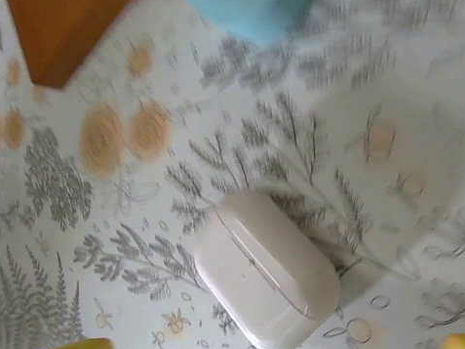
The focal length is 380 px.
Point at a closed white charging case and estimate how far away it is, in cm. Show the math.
Pixel: (267, 270)
Edge pixels: (209, 216), (316, 329)
Size in pixels = √((316 − 209)² + (329 − 216)²) = 156 px
Actual size ≈ 5.8 cm
Distance = focal length × actual size ÷ size in pixels = 380 × 5.8 ÷ 156 = 14.1 cm
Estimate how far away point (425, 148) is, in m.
0.122
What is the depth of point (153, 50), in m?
0.189
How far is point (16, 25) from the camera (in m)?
0.228
